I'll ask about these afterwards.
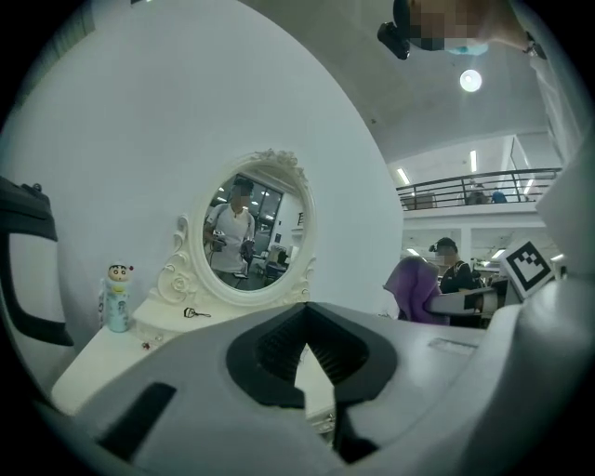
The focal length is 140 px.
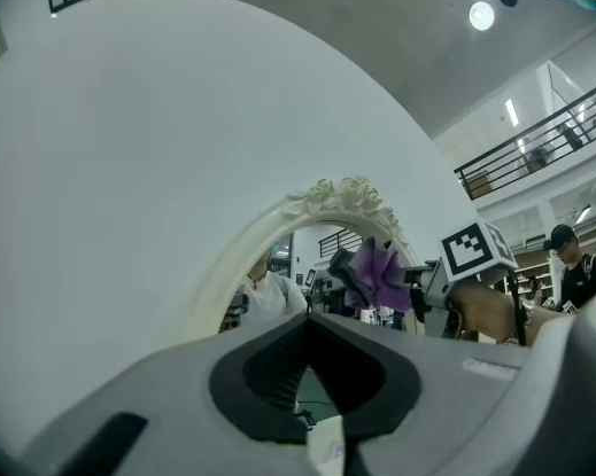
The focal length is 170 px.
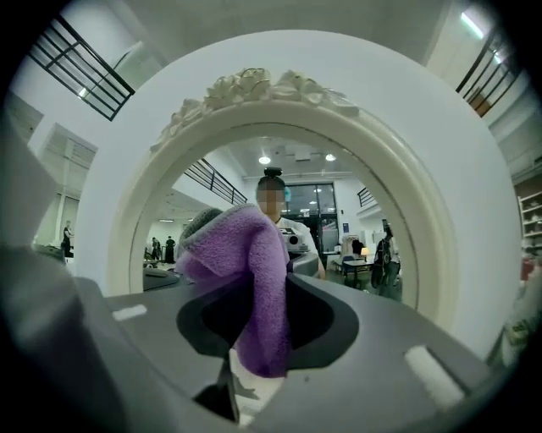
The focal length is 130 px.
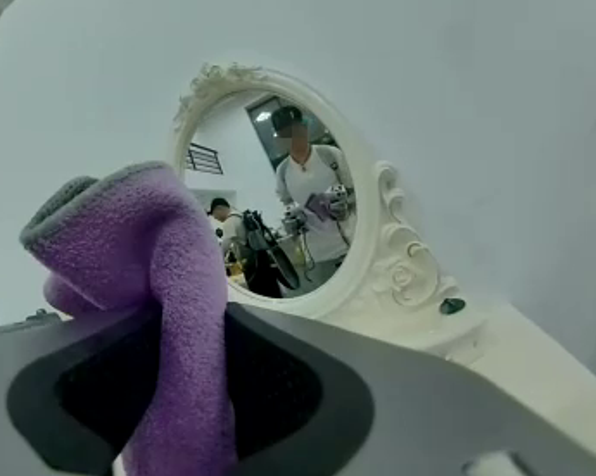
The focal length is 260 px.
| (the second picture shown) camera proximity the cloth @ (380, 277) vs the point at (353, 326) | The point at (353, 326). |
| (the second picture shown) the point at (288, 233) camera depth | 26.4 centimeters. |
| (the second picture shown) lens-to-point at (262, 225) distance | 24.1 centimeters. |
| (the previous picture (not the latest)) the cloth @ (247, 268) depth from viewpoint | 9.8 centimeters. |
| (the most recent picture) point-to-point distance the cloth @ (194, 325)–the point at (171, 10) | 97.5 centimeters. |
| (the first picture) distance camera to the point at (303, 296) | 68.8 centimeters. |
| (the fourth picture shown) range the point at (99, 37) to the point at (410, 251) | 130.0 centimeters. |
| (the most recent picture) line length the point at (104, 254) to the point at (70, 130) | 113.3 centimeters. |
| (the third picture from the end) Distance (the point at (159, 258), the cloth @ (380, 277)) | 34.3 centimeters. |
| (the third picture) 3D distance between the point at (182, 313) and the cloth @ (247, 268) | 6.1 centimeters. |
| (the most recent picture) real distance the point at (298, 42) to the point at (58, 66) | 115.2 centimeters. |
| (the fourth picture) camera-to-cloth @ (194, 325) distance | 9.3 centimeters. |
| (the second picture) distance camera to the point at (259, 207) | 25.0 centimeters. |
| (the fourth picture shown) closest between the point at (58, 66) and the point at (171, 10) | The point at (171, 10). |
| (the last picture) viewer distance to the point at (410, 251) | 61.7 centimeters. |
